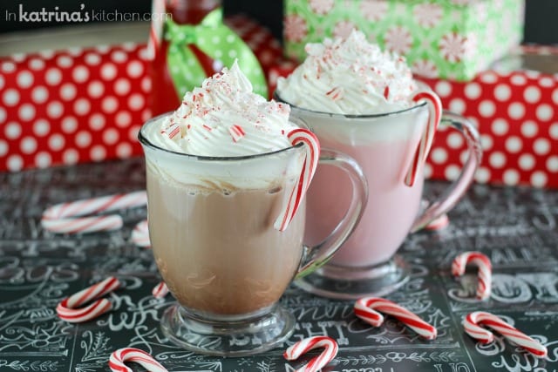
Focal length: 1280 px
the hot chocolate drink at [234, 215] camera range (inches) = 26.2
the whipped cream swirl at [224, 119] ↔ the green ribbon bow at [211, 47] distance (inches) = 9.7
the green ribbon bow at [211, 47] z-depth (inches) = 35.6
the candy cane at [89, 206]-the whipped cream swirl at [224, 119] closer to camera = whipped cream swirl
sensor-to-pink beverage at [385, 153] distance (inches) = 28.7
